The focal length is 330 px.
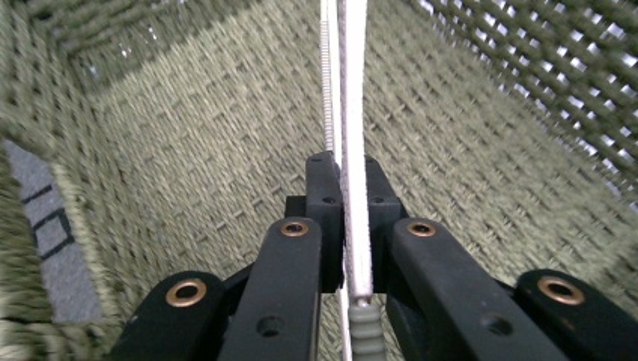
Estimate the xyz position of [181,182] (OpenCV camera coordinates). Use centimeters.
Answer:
(-9.1, 0.1, 21.4)

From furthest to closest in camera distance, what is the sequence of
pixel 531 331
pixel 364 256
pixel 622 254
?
pixel 622 254 > pixel 364 256 > pixel 531 331

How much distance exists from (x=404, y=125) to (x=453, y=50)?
7.3 cm

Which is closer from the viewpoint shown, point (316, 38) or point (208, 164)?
point (208, 164)

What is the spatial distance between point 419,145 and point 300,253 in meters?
0.162

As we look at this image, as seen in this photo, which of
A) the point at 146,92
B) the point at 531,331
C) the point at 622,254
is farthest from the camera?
the point at 146,92

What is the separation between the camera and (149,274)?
16.6 centimetres

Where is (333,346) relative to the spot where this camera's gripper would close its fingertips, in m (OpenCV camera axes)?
(-0.002, 0.088, 0.064)

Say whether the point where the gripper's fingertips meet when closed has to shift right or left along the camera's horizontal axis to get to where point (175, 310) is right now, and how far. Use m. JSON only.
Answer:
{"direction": "left", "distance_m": 0.034}

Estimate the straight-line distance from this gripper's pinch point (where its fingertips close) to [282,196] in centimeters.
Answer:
10.0

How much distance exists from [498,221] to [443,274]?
0.502 ft

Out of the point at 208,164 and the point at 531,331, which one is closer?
the point at 531,331

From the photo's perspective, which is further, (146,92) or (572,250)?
(146,92)

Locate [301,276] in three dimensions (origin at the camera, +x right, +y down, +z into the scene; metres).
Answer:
(-0.003, 0.018, 0.063)

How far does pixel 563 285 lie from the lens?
0.199ft

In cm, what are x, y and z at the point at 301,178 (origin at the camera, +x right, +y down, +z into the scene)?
(-1.1, -0.2, 21.0)

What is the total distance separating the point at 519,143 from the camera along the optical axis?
0.207m

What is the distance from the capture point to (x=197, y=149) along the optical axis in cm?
22.1

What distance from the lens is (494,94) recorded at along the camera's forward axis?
0.221 meters

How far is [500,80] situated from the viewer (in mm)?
223

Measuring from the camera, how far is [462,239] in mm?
190

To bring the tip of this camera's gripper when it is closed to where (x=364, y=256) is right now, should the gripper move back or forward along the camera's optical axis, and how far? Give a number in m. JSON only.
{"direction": "back", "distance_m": 0.035}

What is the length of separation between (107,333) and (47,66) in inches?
7.05

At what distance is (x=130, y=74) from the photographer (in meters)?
0.246

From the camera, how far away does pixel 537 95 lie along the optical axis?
20.7cm

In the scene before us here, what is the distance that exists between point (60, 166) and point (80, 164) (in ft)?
0.066

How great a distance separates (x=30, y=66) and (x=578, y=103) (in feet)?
1.008
